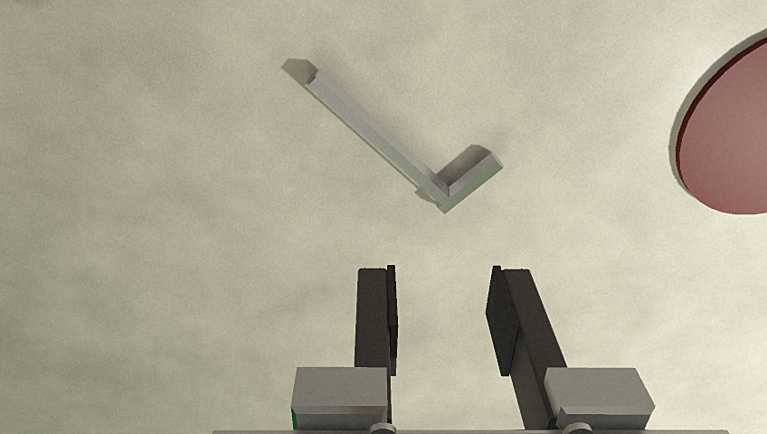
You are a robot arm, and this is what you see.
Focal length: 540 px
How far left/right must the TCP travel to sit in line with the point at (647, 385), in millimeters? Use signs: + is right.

150

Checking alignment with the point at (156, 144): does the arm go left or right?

left

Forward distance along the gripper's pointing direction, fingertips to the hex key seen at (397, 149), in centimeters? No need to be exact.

9

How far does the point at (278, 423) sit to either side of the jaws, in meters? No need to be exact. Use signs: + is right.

-0.08

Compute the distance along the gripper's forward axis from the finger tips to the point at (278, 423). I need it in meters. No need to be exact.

0.11

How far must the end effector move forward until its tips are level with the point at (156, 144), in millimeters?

101

